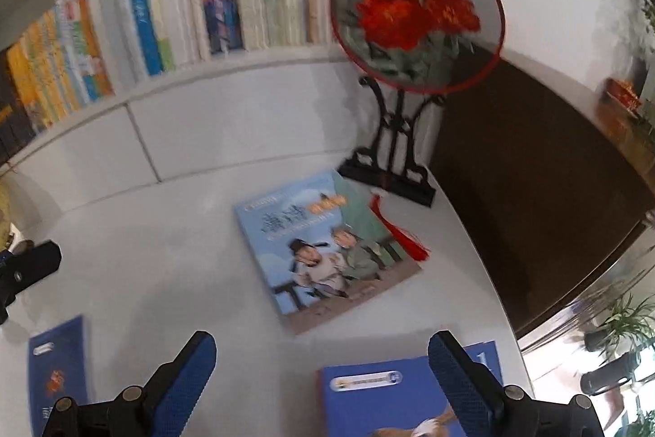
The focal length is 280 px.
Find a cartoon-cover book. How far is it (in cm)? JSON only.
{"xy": [325, 255], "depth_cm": 33.7}
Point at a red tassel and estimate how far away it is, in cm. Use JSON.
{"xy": [410, 243], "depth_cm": 35.0}
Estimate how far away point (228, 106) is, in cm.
36.1
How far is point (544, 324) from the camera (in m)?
0.26
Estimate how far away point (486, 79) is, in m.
0.27
